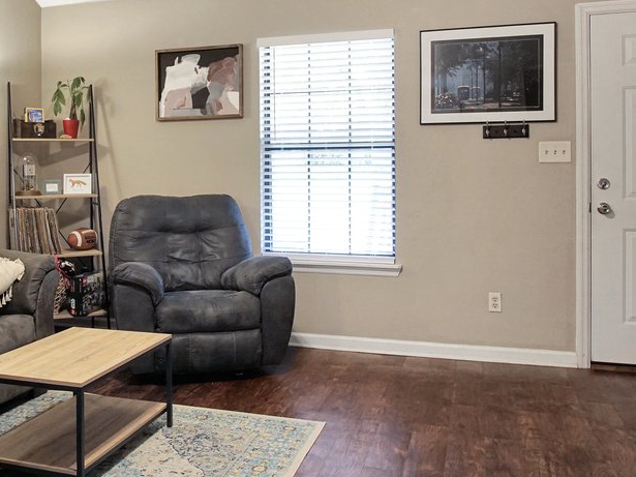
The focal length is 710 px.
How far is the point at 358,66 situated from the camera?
4.47m

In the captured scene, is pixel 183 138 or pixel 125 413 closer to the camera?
pixel 125 413

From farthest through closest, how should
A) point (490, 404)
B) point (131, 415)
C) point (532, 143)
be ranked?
point (532, 143) > point (490, 404) > point (131, 415)

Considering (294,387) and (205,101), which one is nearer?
(294,387)

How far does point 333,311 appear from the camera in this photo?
15.0 feet

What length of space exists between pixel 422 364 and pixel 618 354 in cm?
105

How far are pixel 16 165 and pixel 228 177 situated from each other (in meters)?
1.44

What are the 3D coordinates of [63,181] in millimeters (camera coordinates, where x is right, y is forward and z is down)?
(-1676, 4464, -370)

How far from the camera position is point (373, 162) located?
4.51m

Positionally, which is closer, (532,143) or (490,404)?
(490,404)

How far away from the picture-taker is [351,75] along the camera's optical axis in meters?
4.48

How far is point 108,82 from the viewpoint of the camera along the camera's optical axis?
4714 mm

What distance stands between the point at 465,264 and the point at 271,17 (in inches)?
76.6

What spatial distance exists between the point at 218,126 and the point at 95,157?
35.7 inches

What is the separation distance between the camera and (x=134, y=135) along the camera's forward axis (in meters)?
4.71

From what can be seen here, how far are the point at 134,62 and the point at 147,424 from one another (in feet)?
8.98

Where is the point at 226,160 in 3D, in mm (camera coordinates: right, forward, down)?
(-606, 4626, -513)

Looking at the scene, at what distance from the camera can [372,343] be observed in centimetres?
453

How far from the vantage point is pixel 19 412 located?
10.3 feet

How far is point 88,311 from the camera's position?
4234 mm

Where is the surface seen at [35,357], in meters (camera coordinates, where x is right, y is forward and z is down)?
(-1.08, 2.63, 0.46)

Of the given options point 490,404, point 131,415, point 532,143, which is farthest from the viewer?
point 532,143

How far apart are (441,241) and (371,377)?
0.95 meters
